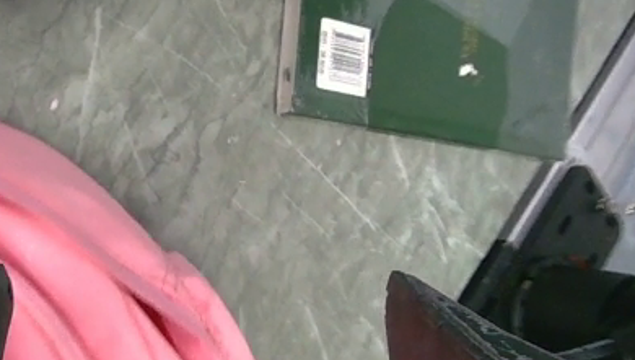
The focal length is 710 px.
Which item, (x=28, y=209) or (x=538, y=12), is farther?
(x=538, y=12)

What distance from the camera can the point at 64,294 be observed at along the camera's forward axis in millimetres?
226

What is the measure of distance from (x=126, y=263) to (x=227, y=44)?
0.135 meters

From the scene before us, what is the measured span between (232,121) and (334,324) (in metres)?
0.125

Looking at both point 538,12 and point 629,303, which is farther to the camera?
point 538,12

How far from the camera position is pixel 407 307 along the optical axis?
133 millimetres

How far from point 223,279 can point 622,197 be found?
327 mm

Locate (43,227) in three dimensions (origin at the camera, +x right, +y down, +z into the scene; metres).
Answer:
(-0.092, 0.016, 0.226)

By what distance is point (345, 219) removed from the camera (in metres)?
0.383

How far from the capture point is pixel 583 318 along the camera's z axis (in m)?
0.413

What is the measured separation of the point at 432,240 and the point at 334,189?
8.0 centimetres

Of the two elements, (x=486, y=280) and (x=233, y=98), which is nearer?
(x=233, y=98)

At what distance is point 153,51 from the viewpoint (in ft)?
1.028

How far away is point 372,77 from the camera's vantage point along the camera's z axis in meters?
0.373

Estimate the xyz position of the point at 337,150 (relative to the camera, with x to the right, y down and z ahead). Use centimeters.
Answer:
(0.9, -1.5, 37.9)

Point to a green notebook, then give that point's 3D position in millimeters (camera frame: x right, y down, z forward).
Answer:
(448, 20), at (70, -88, 404)

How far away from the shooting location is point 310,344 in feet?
1.217

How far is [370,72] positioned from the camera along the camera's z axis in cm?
37.2
